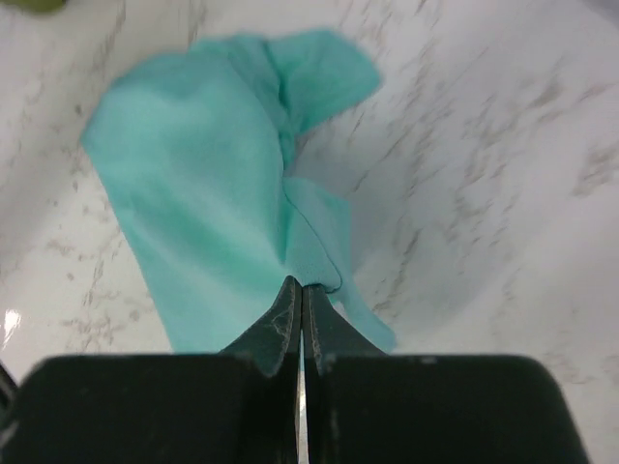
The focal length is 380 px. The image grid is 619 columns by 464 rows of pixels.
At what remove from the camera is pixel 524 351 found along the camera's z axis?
0.341 m

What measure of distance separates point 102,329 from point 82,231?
113 mm

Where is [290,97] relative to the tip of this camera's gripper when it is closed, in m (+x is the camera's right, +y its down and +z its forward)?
(-0.015, -0.153, 0.218)

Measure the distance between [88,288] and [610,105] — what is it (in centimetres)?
55.7

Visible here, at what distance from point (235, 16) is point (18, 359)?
1.524 ft

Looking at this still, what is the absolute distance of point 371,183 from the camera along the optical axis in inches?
14.62

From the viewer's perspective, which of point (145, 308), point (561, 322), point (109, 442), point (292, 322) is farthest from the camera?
point (145, 308)

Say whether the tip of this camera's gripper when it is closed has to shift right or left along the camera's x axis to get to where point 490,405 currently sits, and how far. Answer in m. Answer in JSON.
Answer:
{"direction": "right", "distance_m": 0.017}

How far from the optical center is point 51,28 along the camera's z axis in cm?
44.7

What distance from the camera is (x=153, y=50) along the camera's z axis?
42.1 cm

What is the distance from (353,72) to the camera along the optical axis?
372 millimetres

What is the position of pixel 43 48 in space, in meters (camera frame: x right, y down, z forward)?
(-0.317, -0.221, 0.449)

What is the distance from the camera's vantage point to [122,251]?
41.9 cm

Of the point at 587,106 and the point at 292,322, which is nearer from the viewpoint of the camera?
the point at 292,322

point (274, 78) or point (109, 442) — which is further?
point (274, 78)

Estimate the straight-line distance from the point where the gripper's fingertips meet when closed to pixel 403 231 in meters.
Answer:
0.236

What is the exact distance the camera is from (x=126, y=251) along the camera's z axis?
0.418 m

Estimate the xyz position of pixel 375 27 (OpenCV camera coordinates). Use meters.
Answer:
(0.068, -0.206, 0.376)

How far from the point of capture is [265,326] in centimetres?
9.4

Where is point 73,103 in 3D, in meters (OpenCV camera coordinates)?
(-0.275, -0.151, 0.438)

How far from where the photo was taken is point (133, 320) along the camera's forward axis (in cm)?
41.4

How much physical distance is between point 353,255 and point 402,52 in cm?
20.6

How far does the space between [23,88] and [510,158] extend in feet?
1.808

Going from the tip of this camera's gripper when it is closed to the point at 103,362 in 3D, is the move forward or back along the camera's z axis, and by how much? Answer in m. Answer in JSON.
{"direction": "back", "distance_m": 0.115}

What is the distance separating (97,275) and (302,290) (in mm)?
382

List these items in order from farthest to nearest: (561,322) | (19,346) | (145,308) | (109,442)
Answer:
1. (19,346)
2. (145,308)
3. (561,322)
4. (109,442)

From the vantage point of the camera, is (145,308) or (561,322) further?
(145,308)
